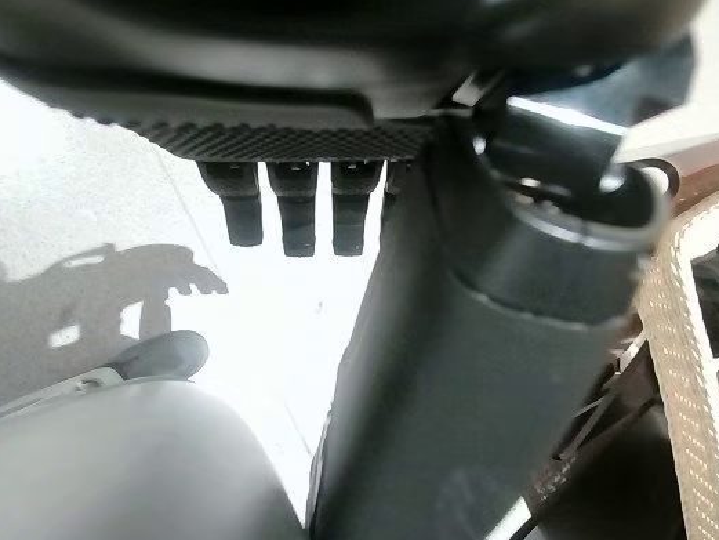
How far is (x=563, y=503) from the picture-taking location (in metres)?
0.707

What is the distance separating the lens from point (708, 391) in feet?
1.617

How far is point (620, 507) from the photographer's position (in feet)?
2.193

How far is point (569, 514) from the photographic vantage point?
2.315ft

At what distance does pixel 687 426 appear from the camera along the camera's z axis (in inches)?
20.66

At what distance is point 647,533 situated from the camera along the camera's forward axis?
0.658m

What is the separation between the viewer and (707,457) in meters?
0.517

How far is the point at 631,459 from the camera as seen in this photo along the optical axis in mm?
648

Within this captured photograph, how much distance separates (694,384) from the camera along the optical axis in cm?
50.0
